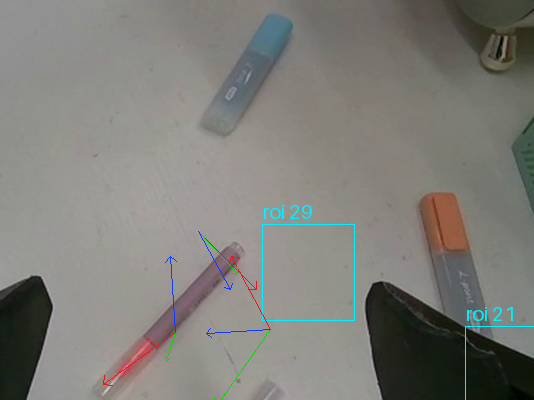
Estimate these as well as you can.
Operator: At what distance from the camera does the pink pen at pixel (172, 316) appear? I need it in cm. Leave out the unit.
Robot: 32
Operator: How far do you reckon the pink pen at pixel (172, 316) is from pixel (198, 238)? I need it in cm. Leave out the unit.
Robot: 6
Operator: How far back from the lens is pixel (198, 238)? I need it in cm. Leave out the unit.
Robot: 35
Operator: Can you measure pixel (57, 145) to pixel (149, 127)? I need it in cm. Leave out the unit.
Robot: 7
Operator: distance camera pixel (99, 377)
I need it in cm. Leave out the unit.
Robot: 30
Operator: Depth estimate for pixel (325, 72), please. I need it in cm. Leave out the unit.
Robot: 44
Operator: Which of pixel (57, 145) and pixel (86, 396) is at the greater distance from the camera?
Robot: pixel (57, 145)
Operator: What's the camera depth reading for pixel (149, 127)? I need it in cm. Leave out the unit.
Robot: 40
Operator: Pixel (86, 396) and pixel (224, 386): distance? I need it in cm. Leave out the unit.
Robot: 8
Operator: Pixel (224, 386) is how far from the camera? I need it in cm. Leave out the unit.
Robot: 30
